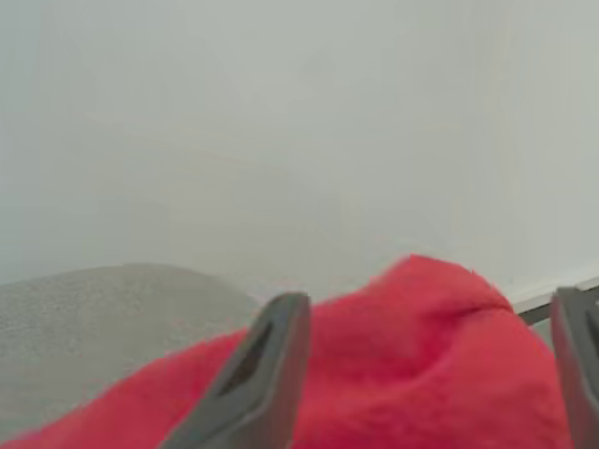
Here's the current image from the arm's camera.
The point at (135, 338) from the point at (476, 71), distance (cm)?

about 44.9 cm

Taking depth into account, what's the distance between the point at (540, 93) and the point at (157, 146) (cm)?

about 41.6 cm

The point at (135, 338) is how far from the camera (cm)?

about 37.7 cm

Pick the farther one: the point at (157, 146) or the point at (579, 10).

the point at (579, 10)

